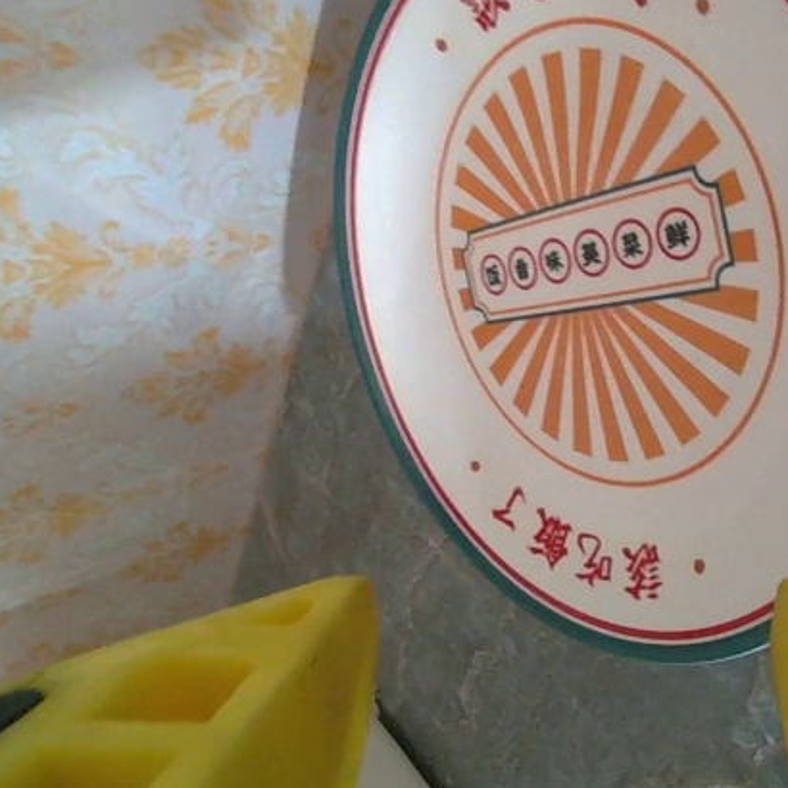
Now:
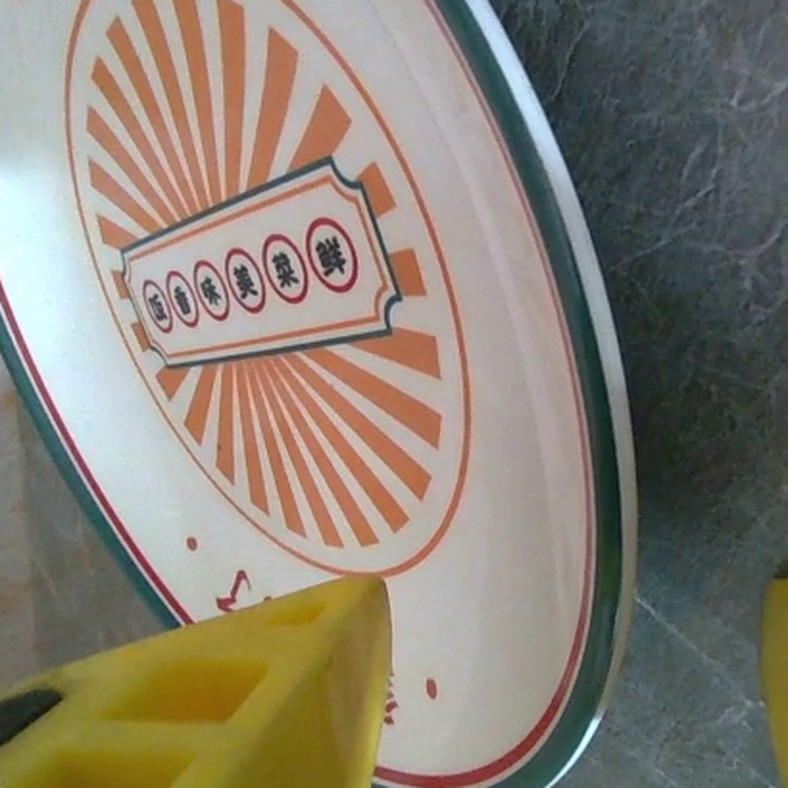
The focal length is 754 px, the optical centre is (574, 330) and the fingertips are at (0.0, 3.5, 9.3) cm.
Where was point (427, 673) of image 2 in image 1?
[697, 555]
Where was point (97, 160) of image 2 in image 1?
[467, 165]
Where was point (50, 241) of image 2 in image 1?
[402, 223]
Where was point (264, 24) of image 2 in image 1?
[659, 76]
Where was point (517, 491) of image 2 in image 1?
out of view
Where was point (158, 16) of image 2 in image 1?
[562, 67]
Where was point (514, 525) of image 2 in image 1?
out of view
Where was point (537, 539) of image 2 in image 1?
out of view
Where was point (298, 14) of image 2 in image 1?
[694, 70]
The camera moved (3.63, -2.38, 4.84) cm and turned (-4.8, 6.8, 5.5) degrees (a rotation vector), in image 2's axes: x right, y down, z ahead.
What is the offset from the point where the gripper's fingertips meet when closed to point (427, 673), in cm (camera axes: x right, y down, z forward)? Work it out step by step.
In image 1: (697, 555)
Lens distortion: small
Corrected for the turn = (697, 555) rotated by (4.8, -6.8, -5.5) degrees = (622, 477)
Shift in y = 477 - 673 = -196 px
Pixels from centre = 477 - 330 = 147 px
Depth = (focal length * move down - pixels from centre * move ahead) / shift = (754 * (-2.38) - 147 * 4.84) / (-196) = (-1794.52 - 711.48) / (-196) = -2506 / (-196) = 12.8 cm
Right of the camera = (x - centre x) * depth / focal length = (427 - 574) * 12.8 / 754 = -2.5 cm
Down from the camera = (y - centre y) * depth / focal length = (673 - 330) * 12.8 / 754 = 5.8 cm
Offset = (right, down, depth) - fingertips = (-2.5, 5.8, 12.8) - (0.0, 3.5, 9.3) = (-2.5, 2.3, 3.5) cm
Between the fingers? no
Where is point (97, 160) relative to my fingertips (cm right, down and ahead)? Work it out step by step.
In image 1: (467, 165)
Lens distortion: small
Corrected for the turn = (467, 165) rotated by (4.8, -6.8, -5.5) degrees = (351, 108)
Shift in x = 351 - 97 = 254 px
Pixels from centre = 351 - 574 = -223 px
Depth = (focal length * move right - pixels from centre * move ahead) / shift = (754 * 3.63 - (-223) * 4.84) / 254 = (2737.02 - (-1079.32)) / 254 = 3816.34 / 254 = 15.0 cm
Right of the camera = (x - centre x) * depth / focal length = (97 - 574) * 15.0 / 754 = -9.5 cm
Down from the camera = (y - centre y) * depth / focal length = (160 - 330) * 15.0 / 754 = -3.4 cm
Offset = (right, down, depth) - fingertips = (-9.5, -3.4, 15.0) - (0.0, 3.5, 9.3) = (-9.5, -6.9, 5.7) cm
Between the fingers? no
